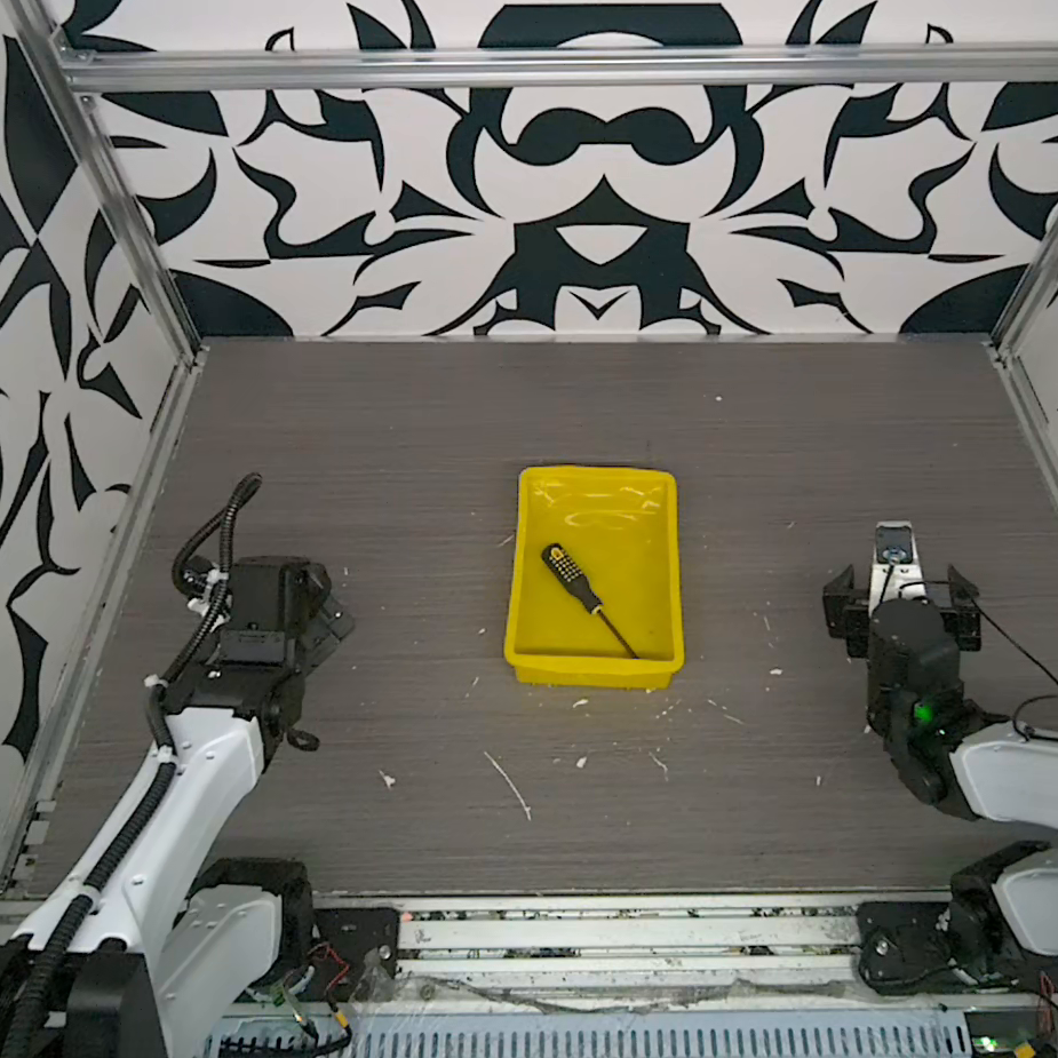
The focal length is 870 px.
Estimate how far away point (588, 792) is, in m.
0.845
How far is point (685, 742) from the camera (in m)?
0.878
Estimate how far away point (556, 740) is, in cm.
87.8
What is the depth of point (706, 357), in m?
1.271
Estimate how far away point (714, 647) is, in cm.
94.5
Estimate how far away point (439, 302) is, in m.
1.235
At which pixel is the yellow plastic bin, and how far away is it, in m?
(595, 599), 0.958 m
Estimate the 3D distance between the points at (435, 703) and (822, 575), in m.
0.457
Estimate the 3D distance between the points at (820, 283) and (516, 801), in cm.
78.8
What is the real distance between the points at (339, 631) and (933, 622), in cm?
52.5
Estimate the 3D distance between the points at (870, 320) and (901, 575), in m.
0.591
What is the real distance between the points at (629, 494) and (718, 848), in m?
0.400
